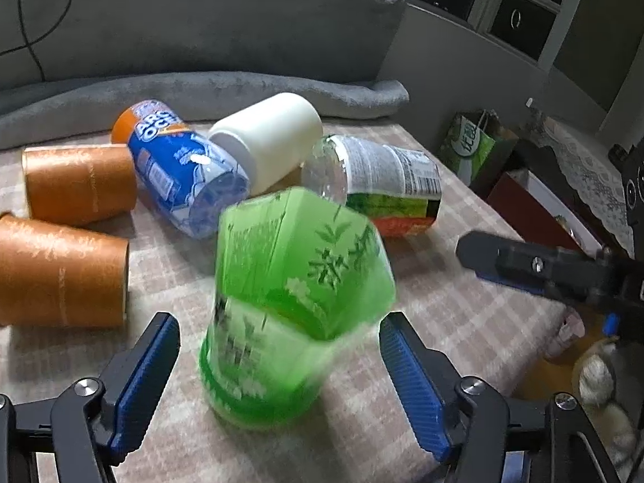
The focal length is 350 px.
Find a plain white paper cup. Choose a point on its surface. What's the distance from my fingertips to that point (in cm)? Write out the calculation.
Where the fingertips would meet: at (279, 317), depth ≈ 13.1 cm
Plain white paper cup: at (272, 136), depth ≈ 27.3 cm
Forward = object depth - fingertip depth = 27.3 - 13.1 = 14.2 cm
Right of the fingertips ≈ -0.6 cm
Down from the fingertips ≈ -10.8 cm
Distance = √(forward² + right² + down²) = √(14.2² + (-0.6)² + (-10.8)²) = 17.9 cm
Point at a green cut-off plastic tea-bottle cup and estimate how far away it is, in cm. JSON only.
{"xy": [331, 252], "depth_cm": 11.6}
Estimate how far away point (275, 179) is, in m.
0.29
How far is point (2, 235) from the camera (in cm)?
14.2
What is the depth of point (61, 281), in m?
0.15
